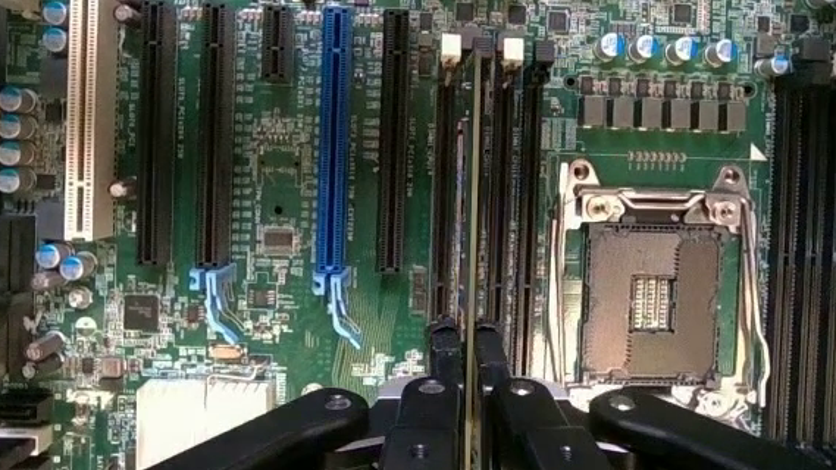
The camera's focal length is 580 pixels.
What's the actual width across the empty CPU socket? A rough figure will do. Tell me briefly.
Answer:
The breadth of the empty CPU socket is about 2 in.
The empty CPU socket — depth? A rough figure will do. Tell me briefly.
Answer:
In this image, the depth of the empty CPU socket is roughly 8 in.
